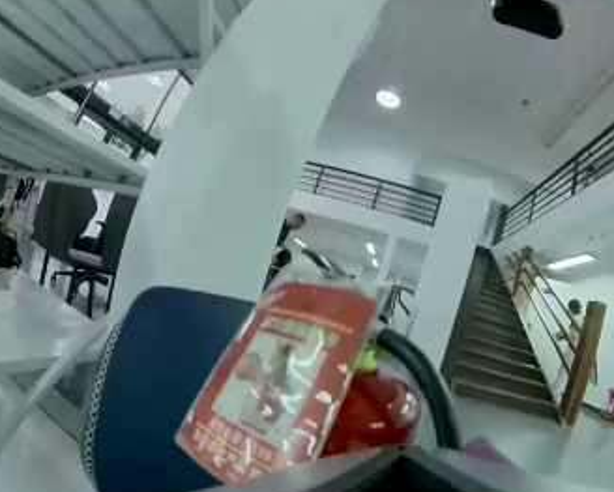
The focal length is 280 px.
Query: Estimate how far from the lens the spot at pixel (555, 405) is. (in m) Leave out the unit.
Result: 1.723
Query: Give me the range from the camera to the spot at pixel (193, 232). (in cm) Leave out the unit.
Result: 52.4
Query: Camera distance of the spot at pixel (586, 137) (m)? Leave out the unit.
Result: 3.689
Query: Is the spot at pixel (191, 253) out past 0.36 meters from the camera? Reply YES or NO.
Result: YES
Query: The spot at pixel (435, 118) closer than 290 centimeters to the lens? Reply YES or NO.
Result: NO
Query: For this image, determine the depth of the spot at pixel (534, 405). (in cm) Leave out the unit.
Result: 175.4
